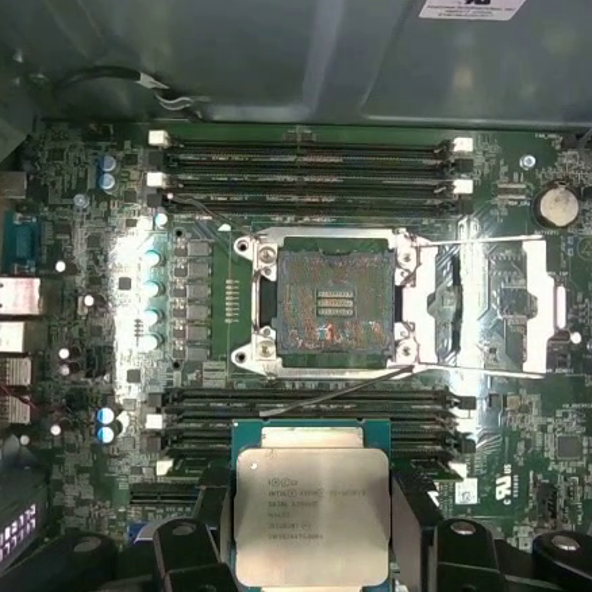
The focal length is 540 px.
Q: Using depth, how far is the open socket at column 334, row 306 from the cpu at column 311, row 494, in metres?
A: They're about 0.135 m apart.
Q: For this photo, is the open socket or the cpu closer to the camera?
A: The cpu is nearer the lens.
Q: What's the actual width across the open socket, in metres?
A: Best guess: 0.070 m.
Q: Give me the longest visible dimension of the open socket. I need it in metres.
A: Looks like 0.141 m.
